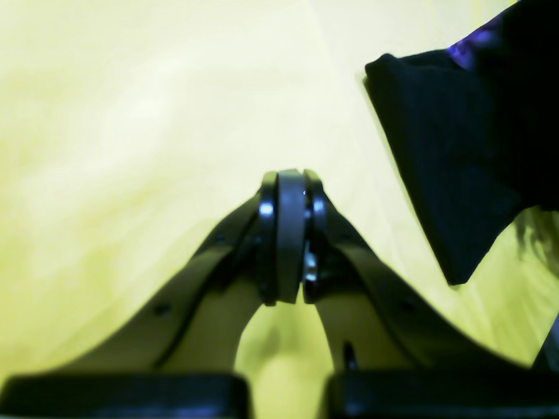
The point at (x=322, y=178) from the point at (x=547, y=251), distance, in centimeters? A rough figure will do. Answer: 33
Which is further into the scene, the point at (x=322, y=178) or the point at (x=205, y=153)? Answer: point at (x=322, y=178)
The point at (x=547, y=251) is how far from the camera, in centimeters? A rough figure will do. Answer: 35
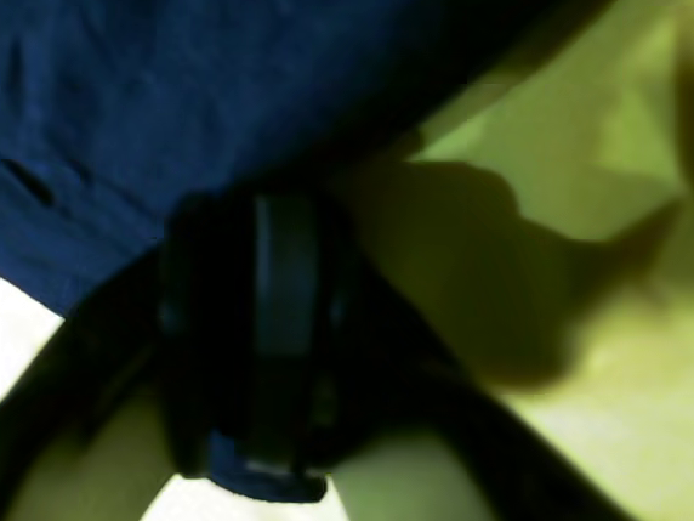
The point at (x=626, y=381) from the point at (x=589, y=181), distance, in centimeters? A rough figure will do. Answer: 4
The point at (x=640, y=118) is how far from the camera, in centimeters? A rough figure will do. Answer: 12
